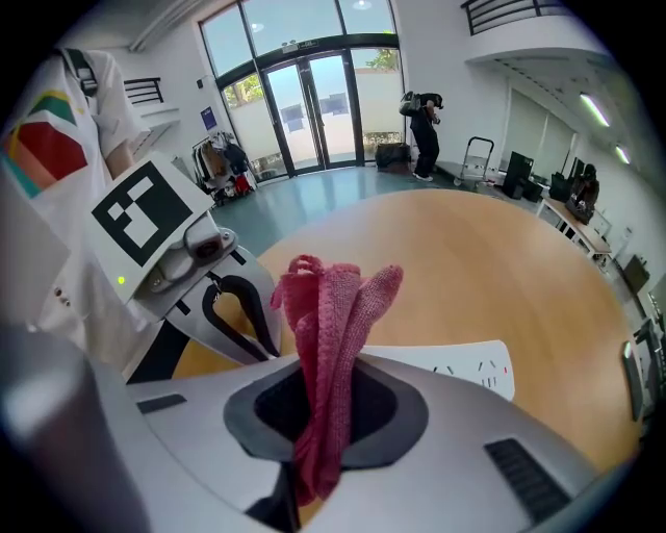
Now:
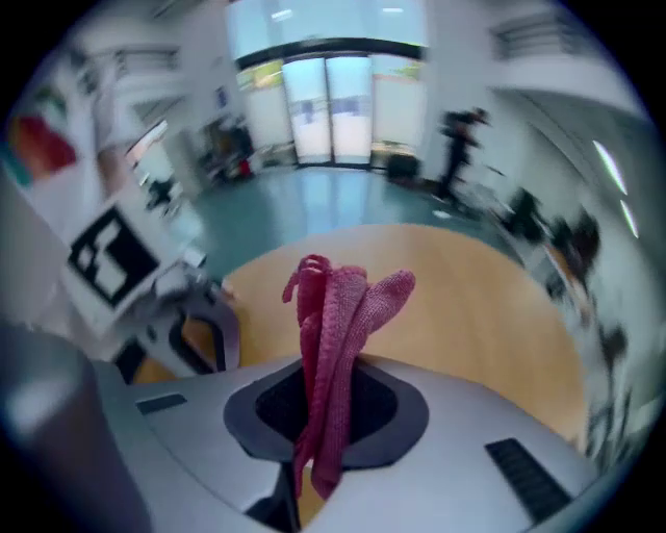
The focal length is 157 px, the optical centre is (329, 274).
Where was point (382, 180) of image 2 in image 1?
[374, 172]
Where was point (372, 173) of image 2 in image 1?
[363, 167]
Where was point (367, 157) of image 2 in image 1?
[356, 153]
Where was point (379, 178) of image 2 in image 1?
[371, 171]
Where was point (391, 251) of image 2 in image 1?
[400, 210]
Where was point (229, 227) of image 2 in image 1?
hidden
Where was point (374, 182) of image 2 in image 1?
[366, 176]
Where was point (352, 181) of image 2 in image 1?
[345, 179]
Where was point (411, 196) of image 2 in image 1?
[404, 181]
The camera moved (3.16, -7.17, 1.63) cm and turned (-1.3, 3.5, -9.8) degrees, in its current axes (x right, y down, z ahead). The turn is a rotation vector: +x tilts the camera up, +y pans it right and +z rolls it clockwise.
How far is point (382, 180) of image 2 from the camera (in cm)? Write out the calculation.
Same point in image 1: (374, 172)
Lens distortion: too large to triangulate
Estimated depth ≈ 263.0 cm
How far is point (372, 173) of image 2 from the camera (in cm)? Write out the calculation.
Same point in image 1: (363, 167)
Lens distortion: too large to triangulate
Estimated depth ≈ 287.0 cm
